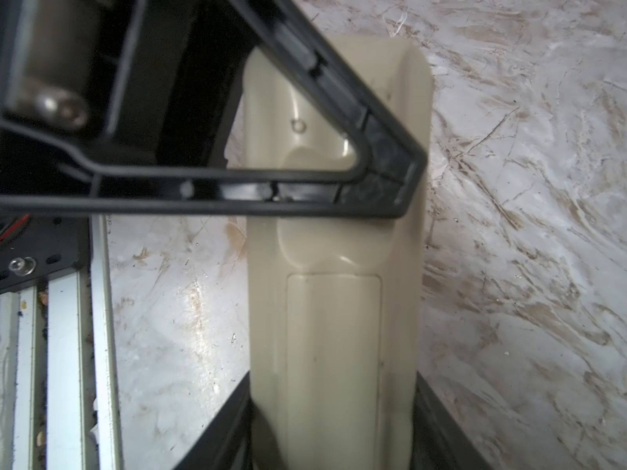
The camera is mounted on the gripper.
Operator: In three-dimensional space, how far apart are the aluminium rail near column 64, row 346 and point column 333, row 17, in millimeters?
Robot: Looks like 405 mm.
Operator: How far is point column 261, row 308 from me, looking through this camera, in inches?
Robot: Looks like 2.9 in.
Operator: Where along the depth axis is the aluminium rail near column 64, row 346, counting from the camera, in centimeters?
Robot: 20.3 cm or so.
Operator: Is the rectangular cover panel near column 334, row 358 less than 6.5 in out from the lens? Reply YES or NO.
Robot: YES
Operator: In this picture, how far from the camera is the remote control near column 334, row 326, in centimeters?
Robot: Estimated at 6.6 cm.
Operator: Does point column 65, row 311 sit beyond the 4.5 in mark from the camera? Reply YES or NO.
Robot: YES
